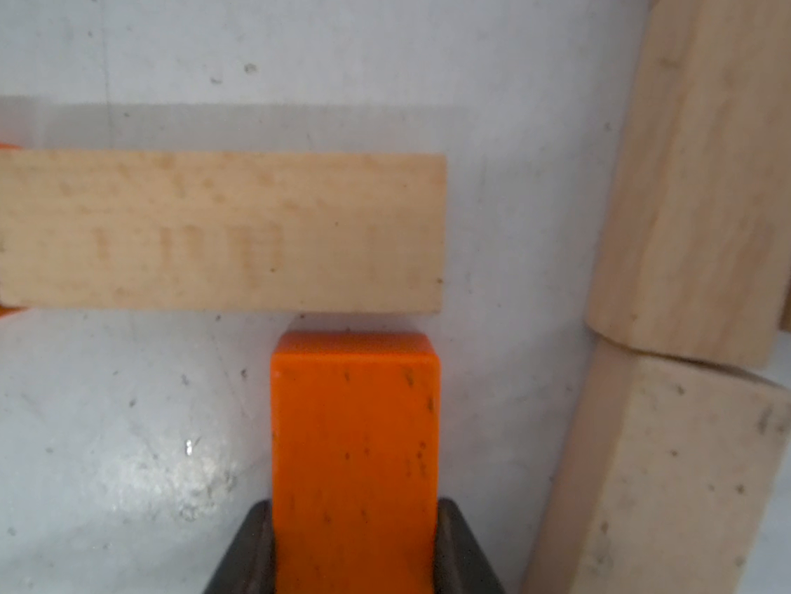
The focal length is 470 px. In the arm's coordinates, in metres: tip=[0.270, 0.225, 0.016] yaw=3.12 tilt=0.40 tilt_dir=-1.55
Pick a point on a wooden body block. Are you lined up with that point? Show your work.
Wooden body block: at (217, 234)
Spot straight below the gripper: (358, 526)
Gap right in the image ≈ -0.024 m
Gap up in the image ≈ 0.055 m
Image right, in the arm's axes = (cos(yaw), sin(yaw)) = (cos(3.12), sin(3.12)) = (-1.000, 0.022)
Image up, in the arm's axes = (-sin(yaw), cos(yaw)) = (-0.022, -1.000)
Move = gap right × image right + gap up × image up = -0.024 × (-1.000, 0.022) + 0.055 × (-0.022, -1.000) = (0.023, -0.056) m
New position = tip + move = (0.270, 0.225) + (0.023, -0.056) = (0.293, 0.169) m
Length of the move = √(0.023² + (-0.056)²) = 0.061 m
Lined up (within 0.02 m)? 0.061 ≥ 0.02, so no
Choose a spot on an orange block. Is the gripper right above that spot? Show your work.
Orange block: at (354, 420)
Spot straight below the gripper: (358, 526)
Gap right in the image ≈ -0.001 m
Gap up in the image ≈ 0.026 m
Image right, in the arm's axes = (cos(yaw), sin(yaw)) = (cos(3.12), sin(3.12)) = (-1.000, 0.022)
Image up, in the arm's axes = (-sin(yaw), cos(yaw)) = (-0.022, -1.000)
Move = gap right × image right + gap up × image up = -0.001 × (-1.000, 0.022) + 0.026 × (-0.022, -1.000) = (0.000, -0.026) m
New position = tip + move = (0.270, 0.225) + (0.000, -0.026) = (0.270, 0.199) m
Length of the move = √(0.000² + (-0.026)²) = 0.026 m
Lined up (within 0.02 m)? 0.026 ≥ 0.02, so no
